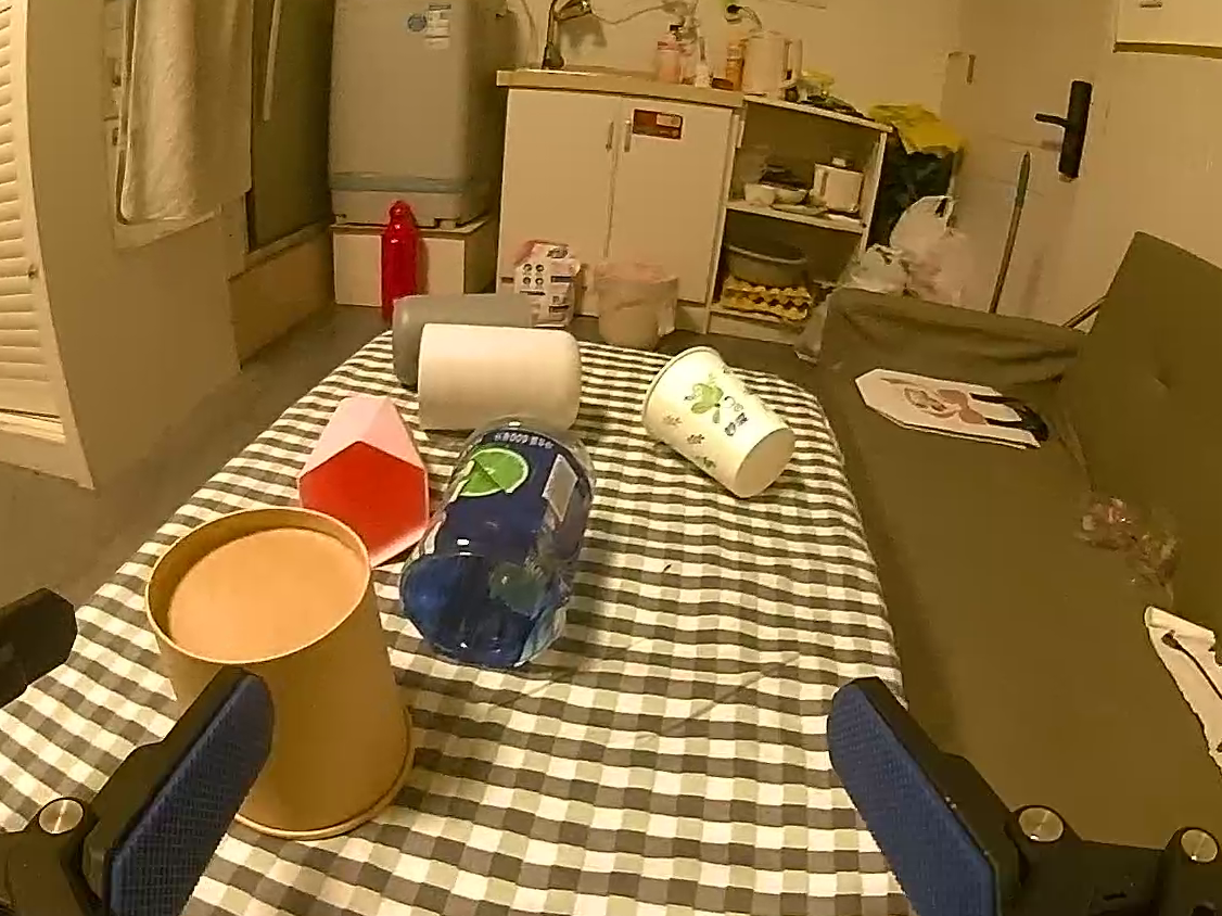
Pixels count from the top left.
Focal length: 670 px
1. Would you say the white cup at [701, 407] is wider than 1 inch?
Yes.
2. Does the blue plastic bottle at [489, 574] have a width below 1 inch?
No.
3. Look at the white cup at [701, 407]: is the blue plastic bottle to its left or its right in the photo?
Left.
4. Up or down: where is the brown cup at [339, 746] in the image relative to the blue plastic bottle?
Down.
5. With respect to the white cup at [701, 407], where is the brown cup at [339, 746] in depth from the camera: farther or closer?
Closer.
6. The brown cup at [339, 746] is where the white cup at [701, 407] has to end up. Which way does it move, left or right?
Left.
